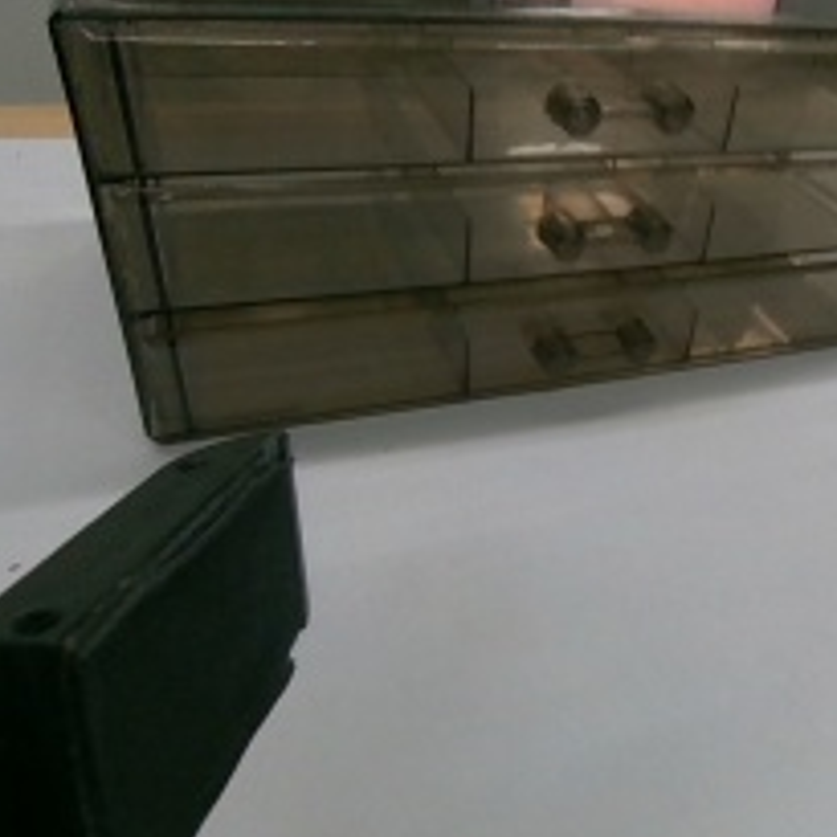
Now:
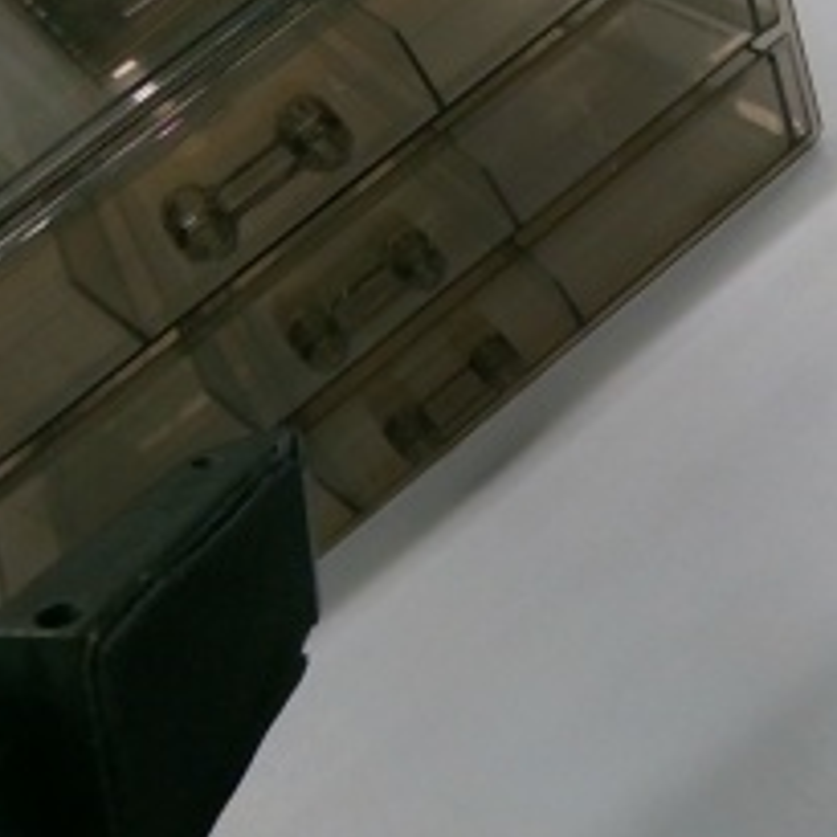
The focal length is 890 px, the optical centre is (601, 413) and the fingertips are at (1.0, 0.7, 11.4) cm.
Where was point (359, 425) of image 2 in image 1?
[508, 334]
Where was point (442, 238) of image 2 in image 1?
[666, 230]
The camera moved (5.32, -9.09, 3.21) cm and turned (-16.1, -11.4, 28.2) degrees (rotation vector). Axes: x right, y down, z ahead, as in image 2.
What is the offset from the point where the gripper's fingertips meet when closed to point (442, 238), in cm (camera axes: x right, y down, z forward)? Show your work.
Same point in image 1: (666, 230)
Lens distortion: small
With the camera's turn undone = (666, 230) rotated by (16.1, 11.4, -28.2) degrees = (684, -111)
Parallax in y = -111 - 238 = -349 px
Pixels from centre = -111 - 413 = -524 px
Depth = (focal length · move down - pixels from centre · move ahead) / parallax = (890 · (-9.09) - (-524) · 3.21) / (-349) = (-8090.1 - (-1682.04)) / (-349) = -6408.06 / (-349) = 18.4 cm
Right of the camera = (x - centre x) · depth / focal length = (442 - 601) · 18.4 / 890 = -3.3 cm
Down from the camera = (y - centre y) · depth / focal length = (238 - 413) · 18.4 / 890 = -3.6 cm
Offset = (right, down, depth) - fingertips = (-3.3, -3.6, 18.4) - (1.0, 0.7, 11.4) = (-4.3, -4.3, 7.0) cm
Would closing now pinch that exact spot? no
